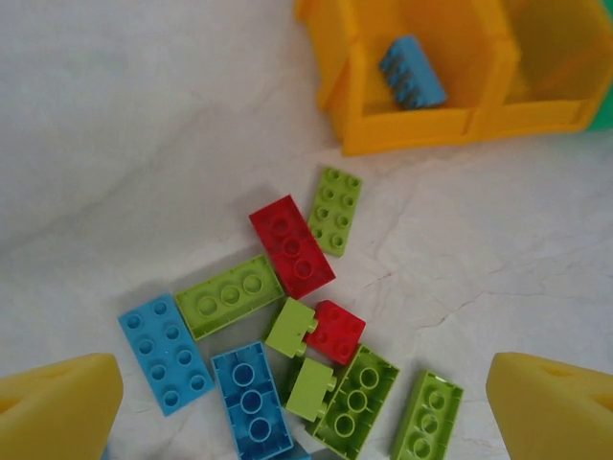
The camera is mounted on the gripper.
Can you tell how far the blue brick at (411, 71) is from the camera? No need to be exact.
12 inches
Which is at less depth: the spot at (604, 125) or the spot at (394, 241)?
the spot at (394, 241)
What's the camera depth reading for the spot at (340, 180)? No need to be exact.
11 inches
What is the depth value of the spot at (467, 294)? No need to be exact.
12 inches
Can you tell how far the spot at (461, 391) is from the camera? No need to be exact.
10 inches
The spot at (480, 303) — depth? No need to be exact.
12 inches
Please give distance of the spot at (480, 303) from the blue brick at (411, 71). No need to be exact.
8 inches
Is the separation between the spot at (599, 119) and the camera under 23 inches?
yep
